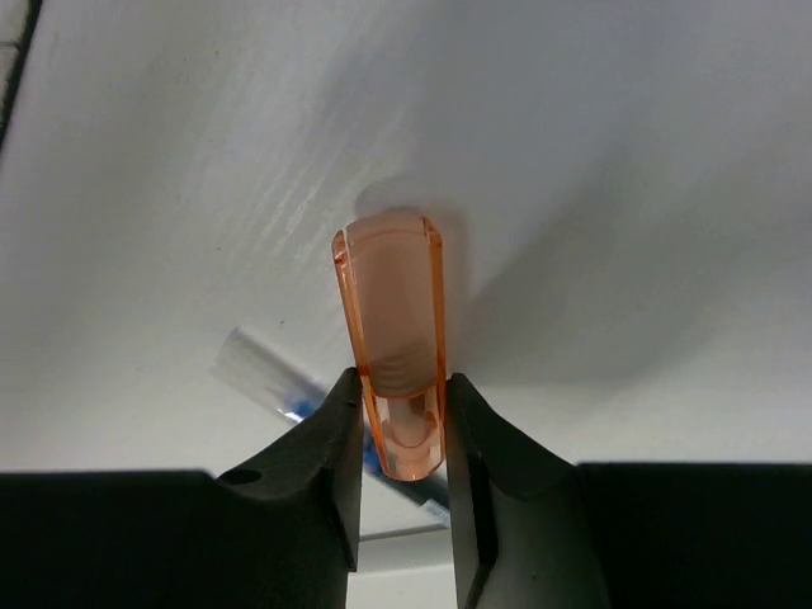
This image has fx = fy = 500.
Seen from the camera, of the orange highlighter and the blue pen the further one is the blue pen.
